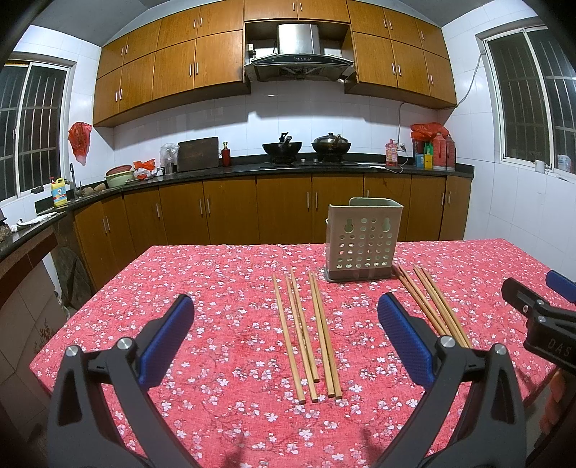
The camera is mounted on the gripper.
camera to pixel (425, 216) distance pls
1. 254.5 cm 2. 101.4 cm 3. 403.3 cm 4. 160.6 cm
4
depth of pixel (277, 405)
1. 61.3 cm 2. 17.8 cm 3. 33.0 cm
2
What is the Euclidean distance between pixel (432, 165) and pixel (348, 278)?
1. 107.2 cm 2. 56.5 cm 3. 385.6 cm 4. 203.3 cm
4
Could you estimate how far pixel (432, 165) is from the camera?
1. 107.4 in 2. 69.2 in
2
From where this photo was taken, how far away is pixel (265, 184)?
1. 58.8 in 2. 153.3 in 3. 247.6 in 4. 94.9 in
1
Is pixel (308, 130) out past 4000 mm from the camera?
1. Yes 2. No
2
